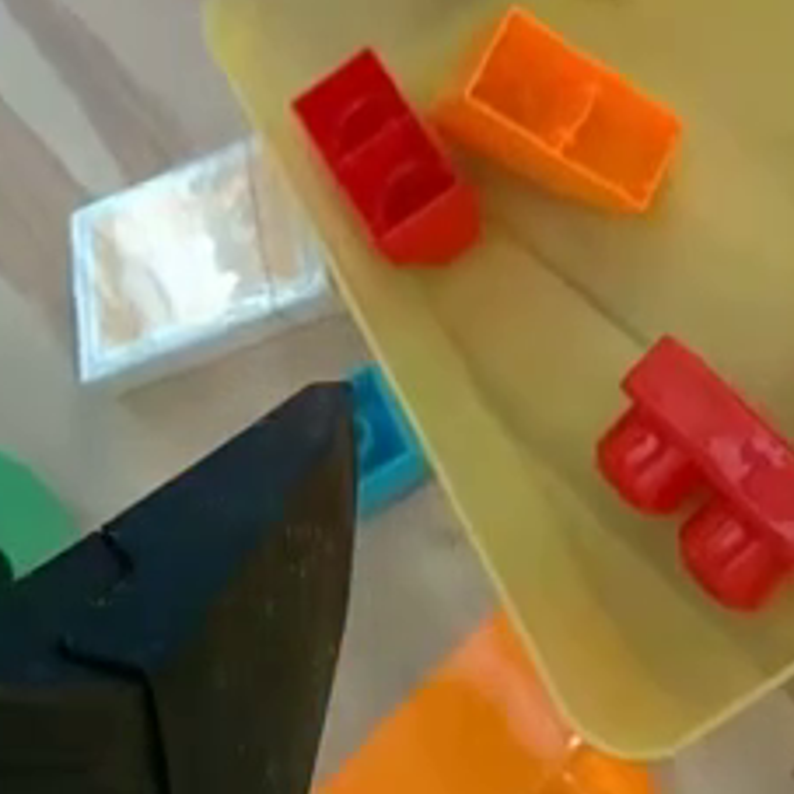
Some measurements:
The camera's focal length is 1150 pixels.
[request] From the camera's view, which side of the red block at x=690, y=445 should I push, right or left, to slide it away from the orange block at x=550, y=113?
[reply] left
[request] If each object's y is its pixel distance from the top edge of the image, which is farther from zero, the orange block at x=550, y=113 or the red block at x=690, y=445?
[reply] the red block
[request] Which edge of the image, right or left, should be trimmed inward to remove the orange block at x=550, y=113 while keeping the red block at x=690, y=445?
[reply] left
